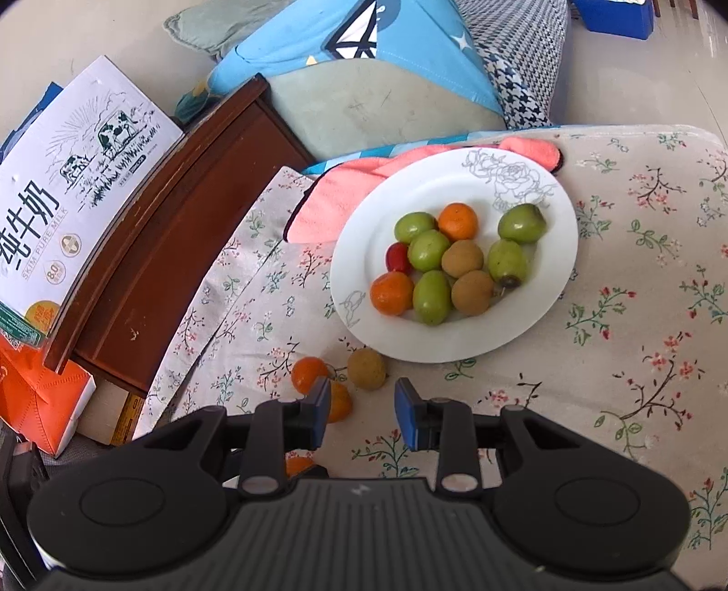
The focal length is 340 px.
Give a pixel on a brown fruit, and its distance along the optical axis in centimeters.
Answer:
(366, 368), 22.1 centimeters

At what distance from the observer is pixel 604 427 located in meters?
0.139

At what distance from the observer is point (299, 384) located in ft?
0.806

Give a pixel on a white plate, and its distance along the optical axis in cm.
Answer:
[534,315], 18.5 cm

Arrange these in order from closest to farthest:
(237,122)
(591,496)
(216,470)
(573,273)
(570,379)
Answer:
(591,496) → (216,470) → (570,379) → (573,273) → (237,122)

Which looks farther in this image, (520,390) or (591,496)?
(520,390)

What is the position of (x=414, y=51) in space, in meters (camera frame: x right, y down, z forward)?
(0.058, -0.268, 0.279)

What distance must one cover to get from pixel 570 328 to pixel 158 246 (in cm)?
43.2

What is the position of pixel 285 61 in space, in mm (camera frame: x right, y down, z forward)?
(-98, -325, 356)

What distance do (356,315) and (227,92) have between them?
0.475m

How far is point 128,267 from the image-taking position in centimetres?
33.9

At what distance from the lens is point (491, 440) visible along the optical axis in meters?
0.085

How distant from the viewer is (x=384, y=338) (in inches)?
9.27

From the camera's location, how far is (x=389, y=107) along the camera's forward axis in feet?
1.220

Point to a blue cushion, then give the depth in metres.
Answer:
[364,50], 0.302 metres

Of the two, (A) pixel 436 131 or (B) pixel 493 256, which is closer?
(B) pixel 493 256

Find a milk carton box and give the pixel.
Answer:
[68,182]

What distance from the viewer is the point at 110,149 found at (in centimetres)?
32.3

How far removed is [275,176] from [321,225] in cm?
18.3

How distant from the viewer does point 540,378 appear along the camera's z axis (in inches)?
6.80

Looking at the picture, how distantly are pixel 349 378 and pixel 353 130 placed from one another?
0.357m
